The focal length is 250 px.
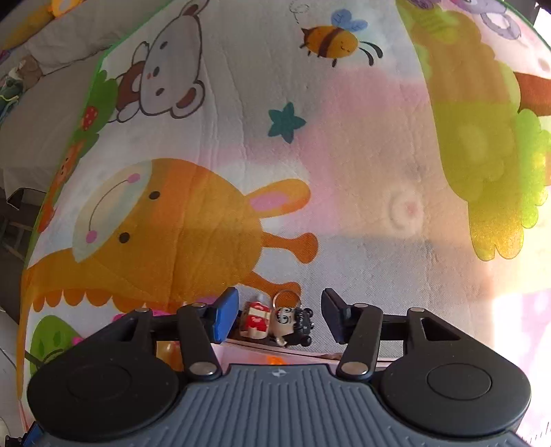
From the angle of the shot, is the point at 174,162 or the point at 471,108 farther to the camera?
the point at 174,162

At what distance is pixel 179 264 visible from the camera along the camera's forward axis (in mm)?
226

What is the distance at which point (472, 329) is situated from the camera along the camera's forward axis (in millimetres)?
181

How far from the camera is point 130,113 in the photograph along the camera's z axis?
1.203ft

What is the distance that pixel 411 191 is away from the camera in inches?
8.53

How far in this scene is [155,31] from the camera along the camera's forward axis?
0.314 meters

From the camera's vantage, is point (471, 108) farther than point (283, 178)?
No

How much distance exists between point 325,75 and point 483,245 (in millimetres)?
223

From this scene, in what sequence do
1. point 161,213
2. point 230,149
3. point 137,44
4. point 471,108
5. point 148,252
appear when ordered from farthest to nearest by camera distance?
1. point 137,44
2. point 230,149
3. point 161,213
4. point 148,252
5. point 471,108

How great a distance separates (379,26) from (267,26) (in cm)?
12.4

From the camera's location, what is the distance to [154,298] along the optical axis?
0.211 meters

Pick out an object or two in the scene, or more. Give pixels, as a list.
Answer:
- small cartoon figure keychain [276, 321]

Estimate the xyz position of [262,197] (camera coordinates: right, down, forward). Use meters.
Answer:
(-0.017, -0.035, 0.259)

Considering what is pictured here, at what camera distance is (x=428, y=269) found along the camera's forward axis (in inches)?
8.24

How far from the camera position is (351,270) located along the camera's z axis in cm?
22.0

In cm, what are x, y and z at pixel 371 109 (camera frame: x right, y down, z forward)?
(8.3, -11.1, 20.4)

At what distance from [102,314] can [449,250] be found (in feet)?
1.135

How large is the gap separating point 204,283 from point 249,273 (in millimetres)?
41
